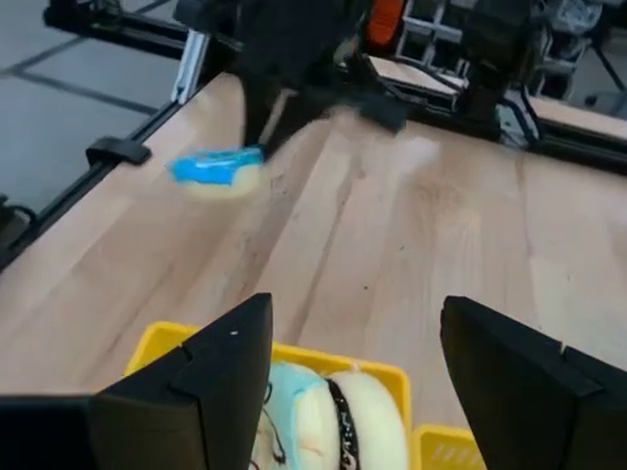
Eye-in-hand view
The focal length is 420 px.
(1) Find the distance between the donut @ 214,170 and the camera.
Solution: 13.8 inches
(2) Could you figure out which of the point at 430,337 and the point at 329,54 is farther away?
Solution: The point at 430,337
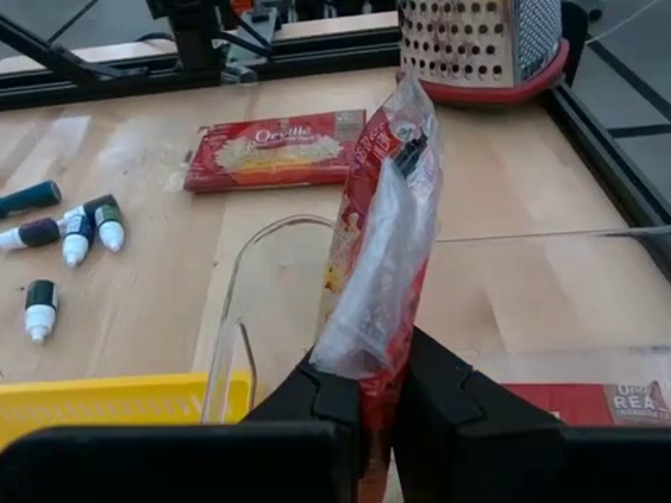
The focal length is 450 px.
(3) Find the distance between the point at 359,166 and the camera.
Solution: 3.7 inches
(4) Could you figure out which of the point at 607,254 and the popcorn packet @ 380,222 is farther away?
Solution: The point at 607,254
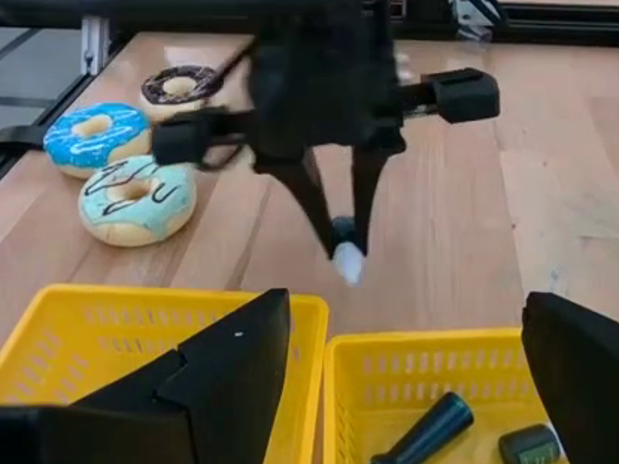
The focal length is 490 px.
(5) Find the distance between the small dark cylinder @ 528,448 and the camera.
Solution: 8.7 inches
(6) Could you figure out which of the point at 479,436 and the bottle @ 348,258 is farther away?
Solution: The bottle @ 348,258
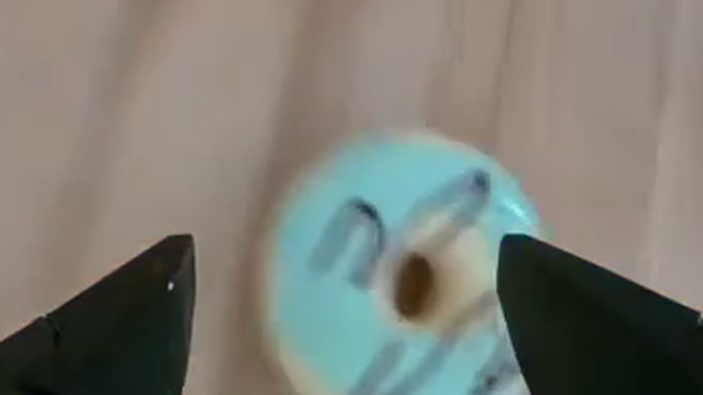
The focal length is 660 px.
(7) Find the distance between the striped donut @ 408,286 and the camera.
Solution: 7.2 inches
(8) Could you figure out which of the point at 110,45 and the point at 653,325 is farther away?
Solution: The point at 110,45
